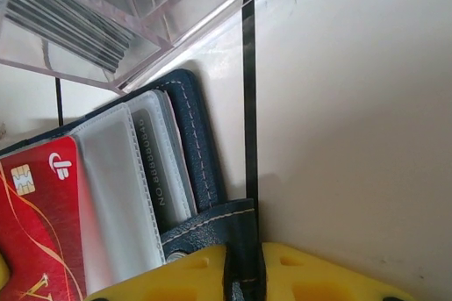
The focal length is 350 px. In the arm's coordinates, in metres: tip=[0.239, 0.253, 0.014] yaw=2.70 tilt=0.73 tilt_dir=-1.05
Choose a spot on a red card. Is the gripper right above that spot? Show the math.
Red card: at (27, 228)
Where the gripper would land: (245, 263)
Offset right in the image ≈ -0.090 m
Offset up in the image ≈ -0.003 m
Image right, in the arm's axes = (cos(yaw), sin(yaw)) = (cos(2.70), sin(2.70)) = (-0.904, 0.427)
Image up, in the arm's axes = (-sin(yaw), cos(yaw)) = (-0.427, -0.904)
Move = offset right · image right + offset up · image up = -0.090 · (-0.904, 0.427) + (-0.003) · (-0.427, -0.904) = (0.083, -0.036) m
New position = tip + move = (0.239, 0.253) + (0.083, -0.036) = (0.322, 0.217) m
Length of the move = √(0.083² + (-0.036)²) = 0.090 m
Lined up (within 0.02 m)? 0.090 ≥ 0.02, so no
